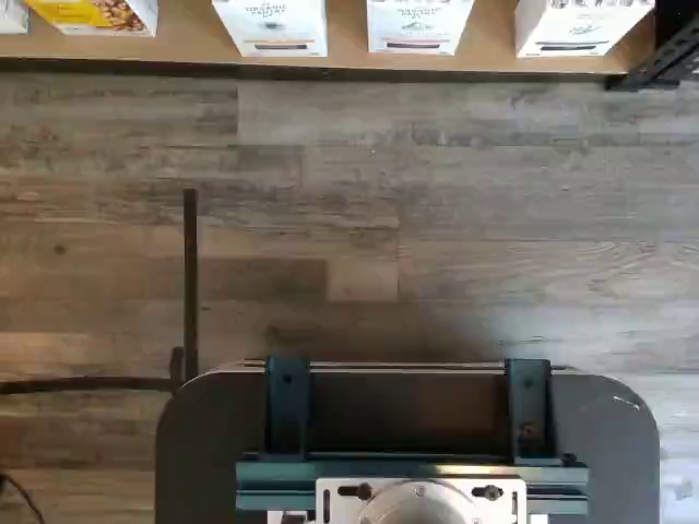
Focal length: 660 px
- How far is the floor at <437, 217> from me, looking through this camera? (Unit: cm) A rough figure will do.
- Somewhere near 99 cm.
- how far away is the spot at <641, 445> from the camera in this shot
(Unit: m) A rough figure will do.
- The camera is 0.61 m from the spot at <641, 445>.
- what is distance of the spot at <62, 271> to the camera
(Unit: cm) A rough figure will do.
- 100 cm.
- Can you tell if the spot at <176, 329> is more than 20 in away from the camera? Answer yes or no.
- yes
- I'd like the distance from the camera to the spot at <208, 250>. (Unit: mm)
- I'd estimate 999 mm.
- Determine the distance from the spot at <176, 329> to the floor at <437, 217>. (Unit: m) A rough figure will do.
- Roughly 0.43 m.
